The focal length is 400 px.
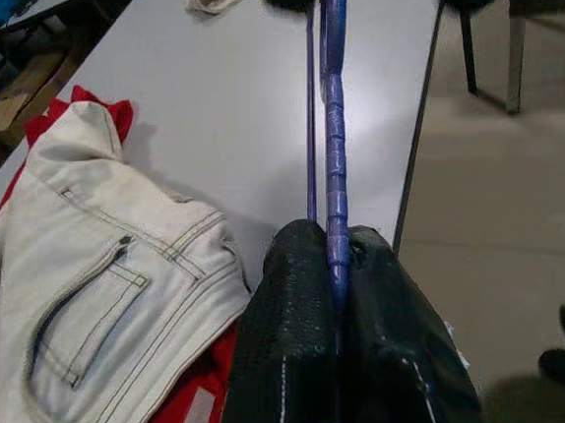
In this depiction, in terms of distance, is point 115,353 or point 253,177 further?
point 253,177

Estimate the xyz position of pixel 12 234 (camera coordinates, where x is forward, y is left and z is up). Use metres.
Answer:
(0.340, 0.223, -0.019)

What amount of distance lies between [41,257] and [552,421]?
931mm

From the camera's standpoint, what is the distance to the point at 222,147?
1.457 ft

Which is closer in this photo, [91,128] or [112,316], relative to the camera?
[112,316]

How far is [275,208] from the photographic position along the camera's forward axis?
35.8cm

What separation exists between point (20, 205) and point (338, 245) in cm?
37.2

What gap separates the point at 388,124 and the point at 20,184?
34.2cm

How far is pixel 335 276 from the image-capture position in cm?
7.3

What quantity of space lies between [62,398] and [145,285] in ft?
0.27

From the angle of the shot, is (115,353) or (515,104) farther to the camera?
(515,104)

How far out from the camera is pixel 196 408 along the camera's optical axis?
0.24 metres

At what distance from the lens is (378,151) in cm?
34.3

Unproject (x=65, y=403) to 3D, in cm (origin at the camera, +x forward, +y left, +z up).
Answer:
(25.2, 13.3, -11.8)

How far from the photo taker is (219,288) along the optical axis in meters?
0.28

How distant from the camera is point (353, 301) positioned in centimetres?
6.7

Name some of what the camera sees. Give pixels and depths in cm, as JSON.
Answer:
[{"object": "blue bar", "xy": [336, 120], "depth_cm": 9.3}]

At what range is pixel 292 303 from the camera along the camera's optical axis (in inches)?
2.43
